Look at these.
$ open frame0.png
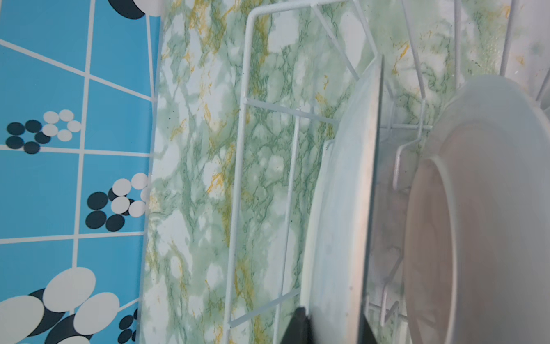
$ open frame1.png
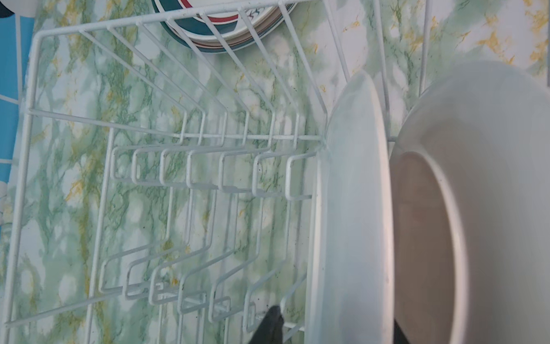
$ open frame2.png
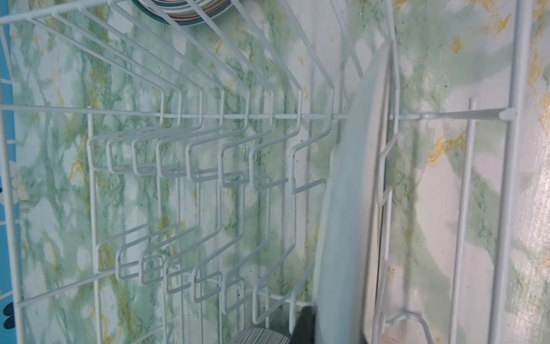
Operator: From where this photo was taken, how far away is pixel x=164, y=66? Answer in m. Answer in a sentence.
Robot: Pixel x=164, y=66 sits about 0.32 m away.
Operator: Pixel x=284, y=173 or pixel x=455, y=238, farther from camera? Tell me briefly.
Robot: Pixel x=284, y=173, I'd say.
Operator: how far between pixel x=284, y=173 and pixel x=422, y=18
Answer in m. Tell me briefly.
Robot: approx 0.16 m
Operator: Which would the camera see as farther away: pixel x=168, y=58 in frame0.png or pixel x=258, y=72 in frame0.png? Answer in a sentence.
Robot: Pixel x=168, y=58 in frame0.png is the more distant one.
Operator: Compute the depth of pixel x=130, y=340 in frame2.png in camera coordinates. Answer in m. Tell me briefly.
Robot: Maybe 0.40 m.
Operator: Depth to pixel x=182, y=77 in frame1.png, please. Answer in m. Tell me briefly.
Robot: Somewhere near 0.33 m.
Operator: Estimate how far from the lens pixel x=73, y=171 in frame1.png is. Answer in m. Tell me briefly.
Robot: Depth: 0.40 m.
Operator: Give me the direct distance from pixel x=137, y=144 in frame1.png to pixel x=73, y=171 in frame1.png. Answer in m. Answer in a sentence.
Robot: That's roughly 0.11 m.
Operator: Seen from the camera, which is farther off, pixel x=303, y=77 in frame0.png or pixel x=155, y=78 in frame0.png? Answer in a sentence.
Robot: I'd go with pixel x=155, y=78 in frame0.png.
